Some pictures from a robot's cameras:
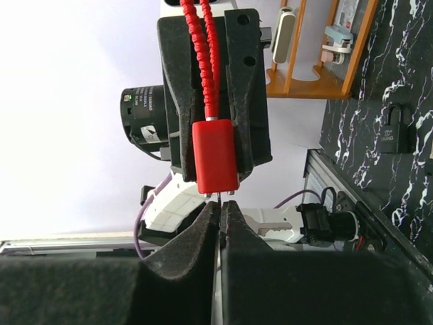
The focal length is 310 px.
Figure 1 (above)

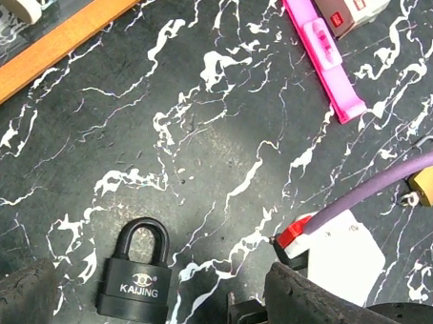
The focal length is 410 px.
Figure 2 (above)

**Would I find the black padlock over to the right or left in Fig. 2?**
left

